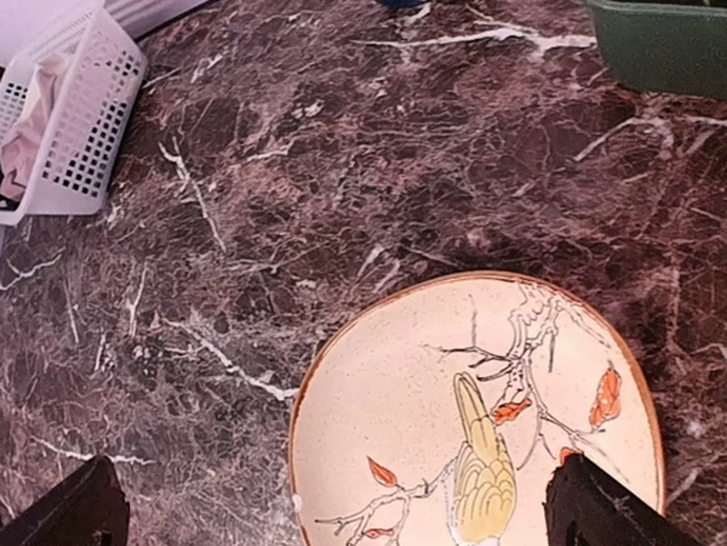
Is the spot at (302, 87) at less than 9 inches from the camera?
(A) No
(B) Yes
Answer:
(A)
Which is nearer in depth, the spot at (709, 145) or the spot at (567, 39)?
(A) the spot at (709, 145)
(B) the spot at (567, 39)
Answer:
(A)
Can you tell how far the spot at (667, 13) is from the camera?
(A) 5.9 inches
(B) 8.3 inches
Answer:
(A)
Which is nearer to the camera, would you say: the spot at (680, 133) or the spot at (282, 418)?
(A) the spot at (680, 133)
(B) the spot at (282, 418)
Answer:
(A)
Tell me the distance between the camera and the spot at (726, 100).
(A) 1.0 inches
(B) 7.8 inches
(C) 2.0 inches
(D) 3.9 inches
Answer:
(B)
